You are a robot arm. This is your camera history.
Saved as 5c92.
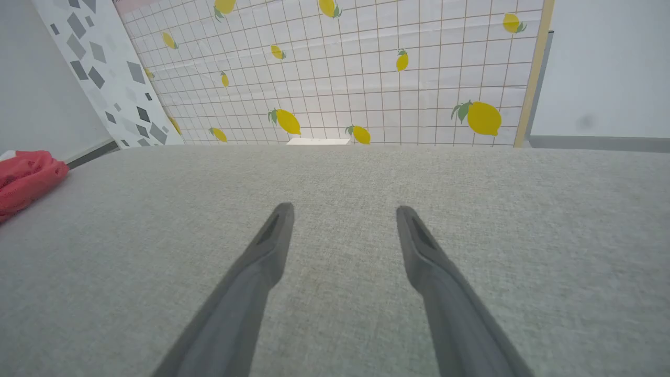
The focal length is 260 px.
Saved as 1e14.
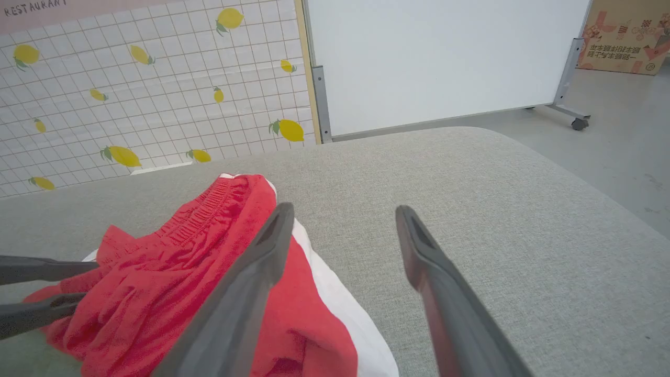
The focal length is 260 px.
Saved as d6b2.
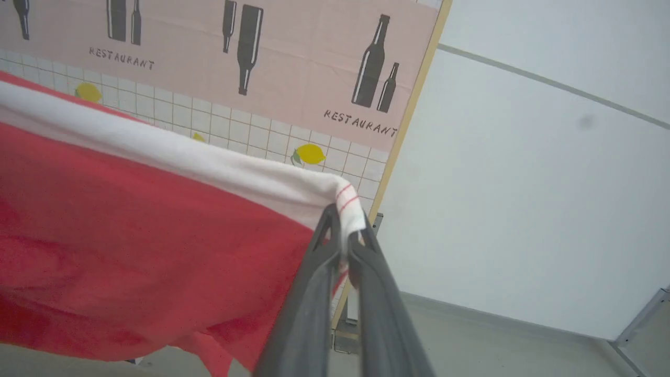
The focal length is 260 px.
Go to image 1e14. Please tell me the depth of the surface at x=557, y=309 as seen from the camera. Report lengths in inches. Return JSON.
{"result_in": 6.7}

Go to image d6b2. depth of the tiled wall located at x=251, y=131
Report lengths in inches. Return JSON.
{"result_in": 24.8}

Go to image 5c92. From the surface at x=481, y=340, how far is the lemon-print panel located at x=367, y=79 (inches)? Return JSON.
{"result_in": 28.6}

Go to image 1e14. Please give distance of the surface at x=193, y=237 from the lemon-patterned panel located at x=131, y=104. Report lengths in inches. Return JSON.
{"result_in": 32.7}

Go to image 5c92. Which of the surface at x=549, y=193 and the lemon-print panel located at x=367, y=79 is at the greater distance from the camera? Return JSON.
{"result": "lemon-print panel located at x=367, y=79"}

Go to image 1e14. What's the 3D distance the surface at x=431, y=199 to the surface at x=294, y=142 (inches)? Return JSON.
{"result_in": 28.6}

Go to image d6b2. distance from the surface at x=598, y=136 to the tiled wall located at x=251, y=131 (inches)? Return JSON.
{"result_in": 37.0}

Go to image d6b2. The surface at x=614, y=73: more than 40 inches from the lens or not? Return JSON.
{"result": false}

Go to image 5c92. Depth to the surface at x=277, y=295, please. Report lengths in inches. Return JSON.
{"result_in": 5.1}

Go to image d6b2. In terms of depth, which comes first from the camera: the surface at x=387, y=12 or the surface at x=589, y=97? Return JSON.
{"result": "surface at x=387, y=12"}

